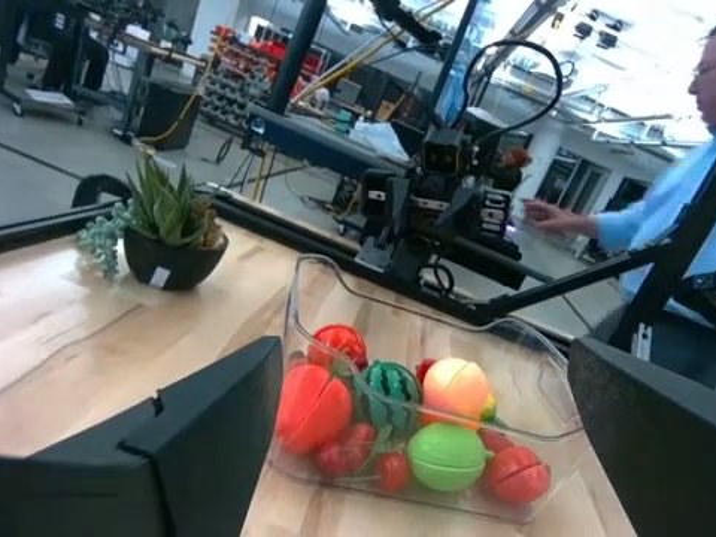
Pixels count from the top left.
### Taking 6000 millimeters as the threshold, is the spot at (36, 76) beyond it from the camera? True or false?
False

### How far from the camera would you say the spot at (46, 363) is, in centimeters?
29.5 centimeters

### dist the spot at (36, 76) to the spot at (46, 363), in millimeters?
4008 millimeters

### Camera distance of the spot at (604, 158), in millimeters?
3619 millimeters

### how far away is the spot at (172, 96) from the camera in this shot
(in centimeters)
324.1 centimeters

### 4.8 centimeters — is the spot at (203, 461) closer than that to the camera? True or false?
False

